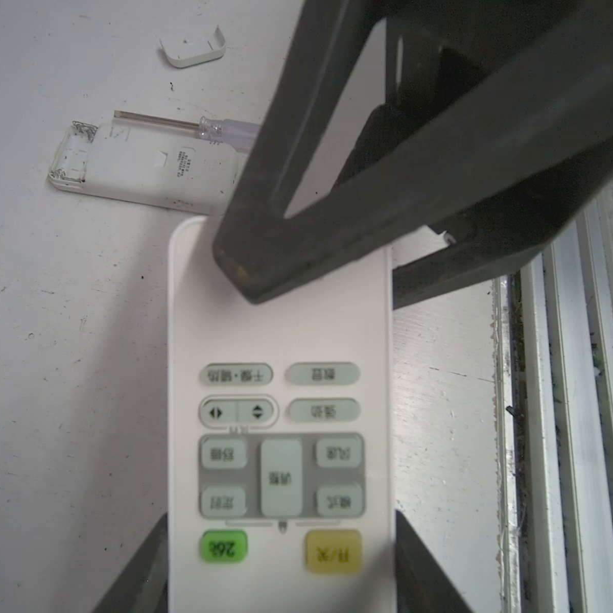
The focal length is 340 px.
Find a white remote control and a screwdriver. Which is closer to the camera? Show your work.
White remote control: at (280, 369), depth ≈ 7.8 cm
Screwdriver: at (218, 128), depth ≈ 27.5 cm
Comparison: 7.8 < 27.5
Closer to the camera: white remote control
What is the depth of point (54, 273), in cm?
23.8
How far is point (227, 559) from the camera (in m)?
0.075
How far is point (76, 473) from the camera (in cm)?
19.7
